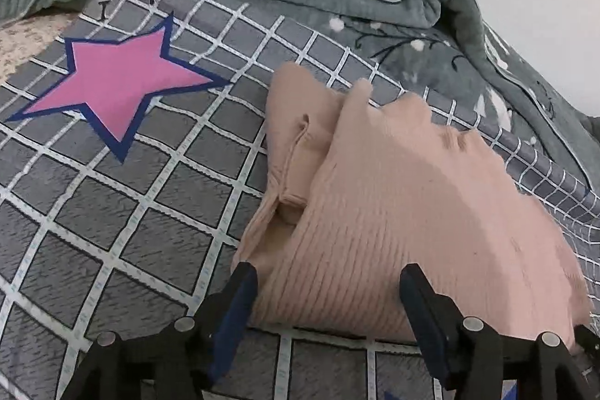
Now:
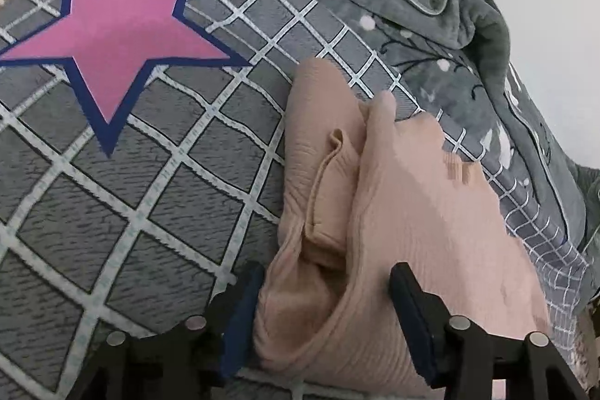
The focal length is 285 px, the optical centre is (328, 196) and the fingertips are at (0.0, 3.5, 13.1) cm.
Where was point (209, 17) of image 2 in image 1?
[191, 52]
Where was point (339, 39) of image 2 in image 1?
[311, 44]
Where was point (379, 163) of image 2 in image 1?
[353, 139]
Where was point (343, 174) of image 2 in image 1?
[311, 149]
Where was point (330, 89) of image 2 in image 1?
[300, 87]
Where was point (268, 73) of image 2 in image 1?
[249, 87]
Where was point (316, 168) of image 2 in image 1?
[288, 147]
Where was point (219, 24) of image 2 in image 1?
[201, 56]
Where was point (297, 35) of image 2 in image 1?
[272, 49]
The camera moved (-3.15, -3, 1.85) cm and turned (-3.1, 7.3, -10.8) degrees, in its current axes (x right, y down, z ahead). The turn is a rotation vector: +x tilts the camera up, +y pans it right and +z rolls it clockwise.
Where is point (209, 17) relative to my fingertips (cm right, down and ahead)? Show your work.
Same point in image 1: (191, 52)
Lens distortion: large, but it has little effect on this depth
With the camera's turn undone = (191, 52) rotated by (3.1, -7.3, 10.8) degrees = (173, -8)
Parallax in x = 173 − 209 = -36 px
Pixels from centre = 173 − 328 = -155 px
Depth = (focal length × move right − pixels from centre × move ahead) ÷ parallax = (285 × (-3.15) − (-155) × 1.85) ÷ (-36) = (-897.75 − (-286.75)) ÷ (-36) = -611 ÷ (-36) = 17.0 cm
Right of the camera ≈ -9.0 cm
Down from the camera ≈ -13.5 cm
Offset = (right, down, depth) − fingertips = (-9.0, -13.5, 17.0) − (0.0, 3.5, 13.1) = (-9.0, -17.0, 3.9) cm
Between the fingers? no
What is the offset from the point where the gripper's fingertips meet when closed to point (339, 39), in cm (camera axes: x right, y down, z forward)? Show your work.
Same point in image 1: (311, 44)
Lens distortion: large, but it has little effect on this depth
With the camera's turn undone = (311, 44) rotated by (3.1, -7.3, 10.8) degrees = (305, 18)
Parallax in x = 305 − 339 = -34 px
Pixels from centre = 305 − 328 = -23 px
Depth = (focal length × move right − pixels from centre × move ahead) ÷ parallax = (285 × (-3.15) − (-23) × 1.85) ÷ (-34) = (-897.75 − (-42.55)) ÷ (-34) = -855.2 ÷ (-34) = 25.2 cm
Right of the camera ≈ 1.1 cm
Down from the camera ≈ -15.7 cm
Offset = (right, down, depth) − fingertips = (1.1, -15.7, 25.2) − (0.0, 3.5, 13.1) = (1.1, -19.2, 12.1) cm
Between the fingers? no
